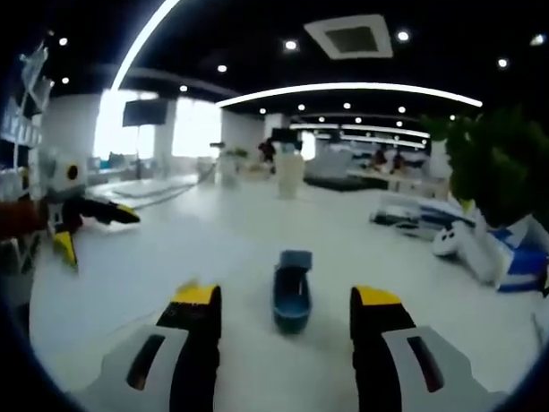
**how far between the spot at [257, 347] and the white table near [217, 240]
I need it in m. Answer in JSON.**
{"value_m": 0.176}

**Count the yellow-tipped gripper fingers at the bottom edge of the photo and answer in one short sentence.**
There are two yellow-tipped gripper fingers at the bottom edge.

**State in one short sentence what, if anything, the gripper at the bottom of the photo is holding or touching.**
The gripper is open and does not appear to be holding anything.

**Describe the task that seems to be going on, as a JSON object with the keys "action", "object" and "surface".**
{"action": "reaching to pick up", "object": "small blue object", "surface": "white table"}

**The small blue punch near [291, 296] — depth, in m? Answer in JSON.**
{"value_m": 0.127}

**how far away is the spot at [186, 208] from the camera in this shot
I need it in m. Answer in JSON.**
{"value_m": 0.399}

